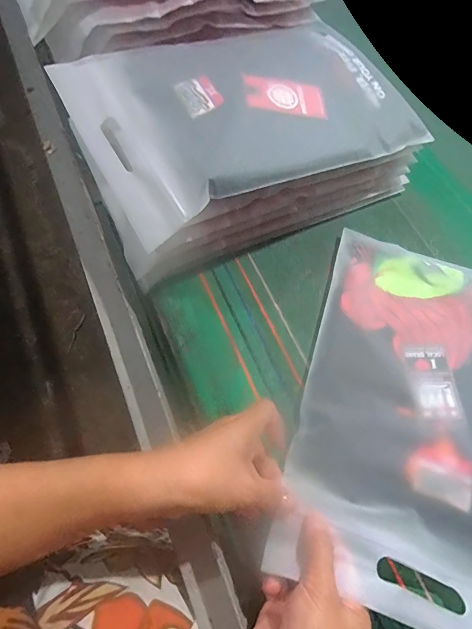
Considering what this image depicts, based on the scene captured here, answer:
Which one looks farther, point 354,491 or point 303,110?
point 303,110

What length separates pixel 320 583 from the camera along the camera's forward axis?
0.885 feet

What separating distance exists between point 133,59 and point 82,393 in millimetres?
1024

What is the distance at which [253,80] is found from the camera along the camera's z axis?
0.399 meters

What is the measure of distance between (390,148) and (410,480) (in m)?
0.347

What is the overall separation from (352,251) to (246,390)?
0.687 feet

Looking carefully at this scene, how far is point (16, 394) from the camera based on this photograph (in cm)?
122.5

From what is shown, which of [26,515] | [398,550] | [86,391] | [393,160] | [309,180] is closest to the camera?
[26,515]

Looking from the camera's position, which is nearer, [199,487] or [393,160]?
[199,487]

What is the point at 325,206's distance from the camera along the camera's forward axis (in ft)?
1.500

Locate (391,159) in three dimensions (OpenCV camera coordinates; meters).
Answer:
(0.183, -0.182, 0.436)

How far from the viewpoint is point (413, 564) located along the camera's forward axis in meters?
0.304

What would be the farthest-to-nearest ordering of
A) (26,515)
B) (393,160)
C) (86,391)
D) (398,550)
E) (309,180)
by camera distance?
(86,391) → (393,160) → (309,180) → (398,550) → (26,515)

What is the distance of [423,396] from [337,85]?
356 mm

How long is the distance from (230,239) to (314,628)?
34.8 centimetres

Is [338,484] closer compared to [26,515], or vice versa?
[26,515]

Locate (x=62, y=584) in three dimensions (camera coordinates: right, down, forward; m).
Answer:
(-0.143, 0.224, 0.307)

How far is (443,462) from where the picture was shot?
339mm

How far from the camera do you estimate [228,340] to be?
39.9 cm

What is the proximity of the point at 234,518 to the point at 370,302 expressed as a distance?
0.850 feet

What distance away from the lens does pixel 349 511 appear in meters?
0.311

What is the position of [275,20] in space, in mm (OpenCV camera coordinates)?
(54, -403, 509)

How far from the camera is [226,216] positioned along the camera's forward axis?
1.244 ft
